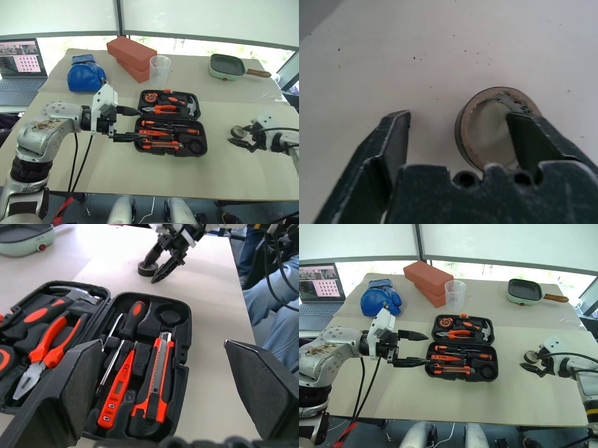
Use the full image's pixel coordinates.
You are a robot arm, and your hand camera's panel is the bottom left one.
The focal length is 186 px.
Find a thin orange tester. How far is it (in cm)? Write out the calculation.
Pixel: (117, 388)
Edges: (103, 427), (133, 349)
Apparent size = sqrt((133 - 103)**2 + (427 - 349)**2) = 84 px
Actual size ~ 10.5 cm
Distance = focal length * actual size / apparent size = 186 * 10.5 / 84 = 23.2 cm
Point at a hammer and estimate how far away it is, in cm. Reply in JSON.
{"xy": [70, 294], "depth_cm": 33.8}
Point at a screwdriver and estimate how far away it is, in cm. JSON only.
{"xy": [131, 319], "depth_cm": 29.7}
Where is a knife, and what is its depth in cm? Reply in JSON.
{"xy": [156, 382], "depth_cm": 22.6}
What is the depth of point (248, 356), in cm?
7.8
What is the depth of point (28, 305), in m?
0.31
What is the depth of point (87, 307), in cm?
31.6
